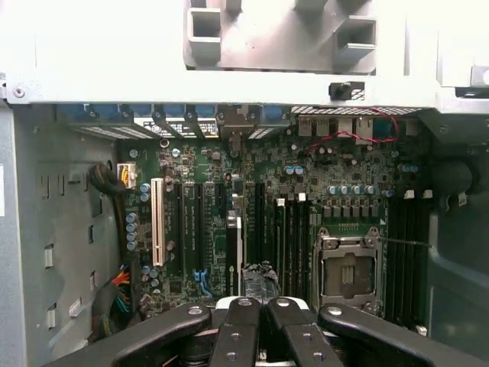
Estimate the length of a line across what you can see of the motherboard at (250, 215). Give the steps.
True span ≈ 27.2 cm
Edge pixels: (126, 218), (388, 213)
Apparent span = √((388 − 126)² + (218 − 213)²) = 262 px
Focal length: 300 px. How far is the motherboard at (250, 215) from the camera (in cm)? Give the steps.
Depth = focal length × true span ÷ apparent span = 300 × 27.2 ÷ 262 = 31.1 cm
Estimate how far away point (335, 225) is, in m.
0.319
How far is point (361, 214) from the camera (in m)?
0.315
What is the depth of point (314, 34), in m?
0.320
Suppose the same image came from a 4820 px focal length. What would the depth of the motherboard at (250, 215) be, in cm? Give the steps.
Depth = focal length × true span ÷ apparent span = 4820 × 27.2 ÷ 262 = 500.4 cm
